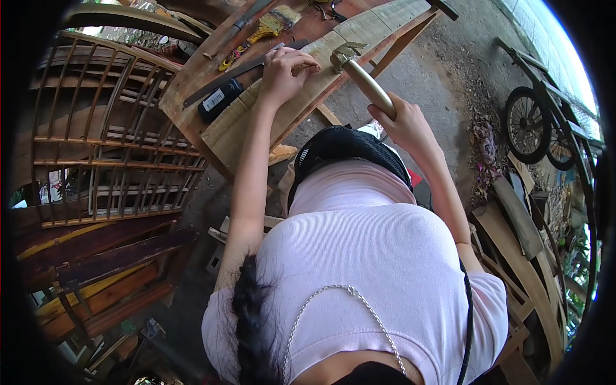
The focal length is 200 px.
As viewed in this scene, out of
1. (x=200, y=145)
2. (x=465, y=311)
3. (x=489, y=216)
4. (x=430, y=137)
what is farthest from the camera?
(x=489, y=216)

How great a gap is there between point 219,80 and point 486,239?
187.9cm

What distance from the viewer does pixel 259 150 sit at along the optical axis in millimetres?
319

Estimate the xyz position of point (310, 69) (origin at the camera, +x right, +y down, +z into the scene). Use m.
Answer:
(-0.001, -0.220, 0.294)

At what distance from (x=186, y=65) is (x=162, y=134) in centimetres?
71.1

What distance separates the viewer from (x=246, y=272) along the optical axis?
0.635 ft

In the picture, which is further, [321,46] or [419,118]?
[321,46]

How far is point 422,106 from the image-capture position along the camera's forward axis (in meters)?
1.11

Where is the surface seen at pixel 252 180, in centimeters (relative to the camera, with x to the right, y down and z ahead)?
(-10.2, -2.6, 32.9)

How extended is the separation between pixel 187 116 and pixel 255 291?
1.325 ft

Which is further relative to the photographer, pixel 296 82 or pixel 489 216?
pixel 489 216

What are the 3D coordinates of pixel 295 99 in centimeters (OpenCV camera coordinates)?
(-2.8, -17.5, 32.7)

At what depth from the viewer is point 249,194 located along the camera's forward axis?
333 mm

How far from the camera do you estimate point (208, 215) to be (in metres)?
1.37

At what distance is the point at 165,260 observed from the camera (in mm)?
1453

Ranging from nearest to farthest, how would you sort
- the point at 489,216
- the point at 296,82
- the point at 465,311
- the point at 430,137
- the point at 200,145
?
1. the point at 465,311
2. the point at 430,137
3. the point at 296,82
4. the point at 200,145
5. the point at 489,216

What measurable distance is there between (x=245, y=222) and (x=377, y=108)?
29.2cm

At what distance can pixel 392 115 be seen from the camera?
10.59 inches

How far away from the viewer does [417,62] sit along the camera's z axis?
1.03 meters

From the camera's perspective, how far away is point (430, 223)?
0.555 ft

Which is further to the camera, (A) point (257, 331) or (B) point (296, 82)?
(B) point (296, 82)

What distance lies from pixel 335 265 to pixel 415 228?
0.280ft

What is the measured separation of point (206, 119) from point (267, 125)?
15.0 centimetres
